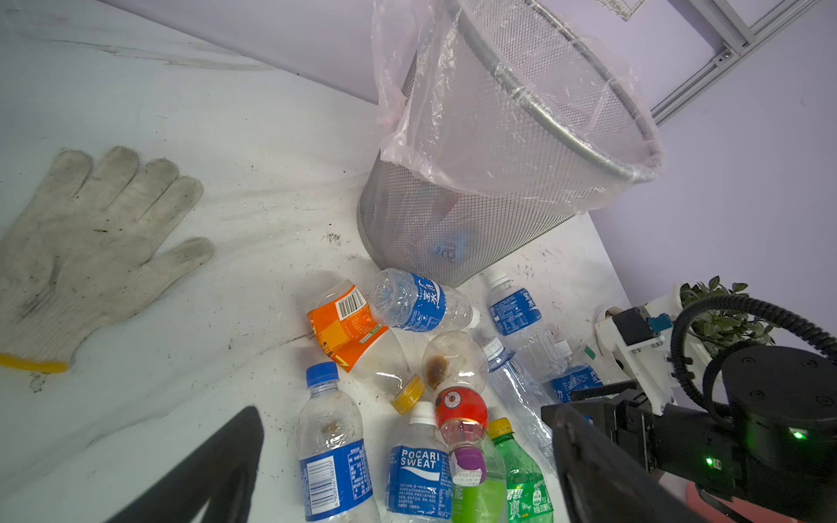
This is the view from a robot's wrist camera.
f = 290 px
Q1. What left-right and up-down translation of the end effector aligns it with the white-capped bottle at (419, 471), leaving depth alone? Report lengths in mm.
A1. right: 10 mm and down: 195 mm

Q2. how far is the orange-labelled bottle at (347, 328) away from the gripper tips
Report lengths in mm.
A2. about 248 mm

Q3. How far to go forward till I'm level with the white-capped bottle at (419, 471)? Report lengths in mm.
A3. about 95 mm

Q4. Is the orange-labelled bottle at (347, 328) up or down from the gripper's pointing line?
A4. down

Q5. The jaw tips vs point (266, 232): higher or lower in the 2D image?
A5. lower

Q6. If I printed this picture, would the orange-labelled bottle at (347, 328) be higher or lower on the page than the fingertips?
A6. higher

